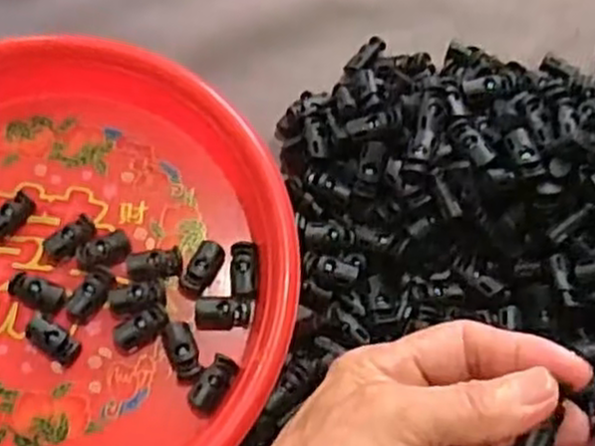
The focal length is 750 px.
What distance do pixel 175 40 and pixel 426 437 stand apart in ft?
0.944

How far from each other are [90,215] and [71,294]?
4.5 cm

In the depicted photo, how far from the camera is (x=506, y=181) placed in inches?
14.10

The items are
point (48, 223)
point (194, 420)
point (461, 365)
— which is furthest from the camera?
point (48, 223)

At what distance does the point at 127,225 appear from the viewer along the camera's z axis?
389 mm

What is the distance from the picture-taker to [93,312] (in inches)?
14.50

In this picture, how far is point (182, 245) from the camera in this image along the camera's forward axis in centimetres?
38.2

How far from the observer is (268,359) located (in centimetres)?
34.4

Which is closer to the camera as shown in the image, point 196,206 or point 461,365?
point 461,365

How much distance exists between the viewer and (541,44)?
43.1 cm

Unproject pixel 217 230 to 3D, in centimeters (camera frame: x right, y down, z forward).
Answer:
(-4.1, 0.4, 39.1)

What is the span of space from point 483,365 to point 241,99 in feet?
0.720

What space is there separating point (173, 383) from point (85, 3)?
230 millimetres

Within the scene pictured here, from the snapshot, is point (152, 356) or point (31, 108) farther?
point (31, 108)

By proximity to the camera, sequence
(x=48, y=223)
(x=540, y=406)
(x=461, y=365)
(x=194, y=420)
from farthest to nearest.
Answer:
1. (x=48, y=223)
2. (x=194, y=420)
3. (x=461, y=365)
4. (x=540, y=406)

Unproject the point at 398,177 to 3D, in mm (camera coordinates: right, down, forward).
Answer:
(48, -22, 363)

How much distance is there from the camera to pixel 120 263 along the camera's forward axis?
0.376 metres

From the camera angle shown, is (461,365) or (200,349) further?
(200,349)

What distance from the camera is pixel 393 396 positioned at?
0.230 m

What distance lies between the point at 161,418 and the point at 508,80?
0.243 m

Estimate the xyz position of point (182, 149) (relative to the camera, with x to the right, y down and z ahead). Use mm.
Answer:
(-62, -39, 404)

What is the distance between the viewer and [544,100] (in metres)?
0.382

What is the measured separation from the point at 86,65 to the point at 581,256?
0.267 m
